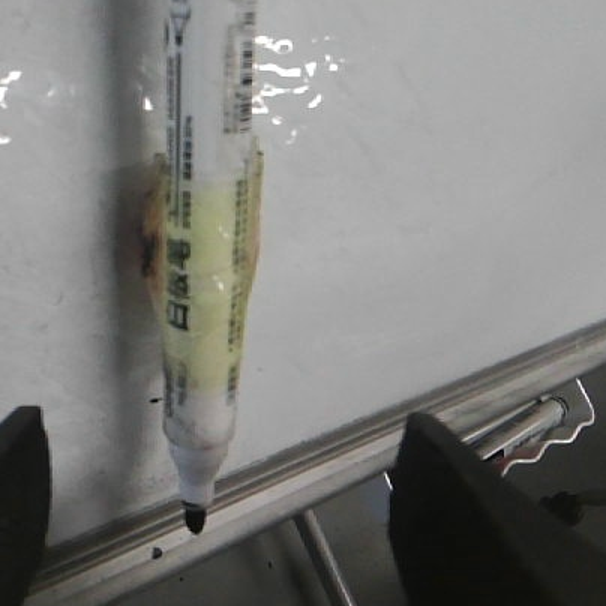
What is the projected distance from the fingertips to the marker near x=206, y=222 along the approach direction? 24 mm
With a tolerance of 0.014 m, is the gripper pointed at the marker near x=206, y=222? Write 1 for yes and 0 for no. 0
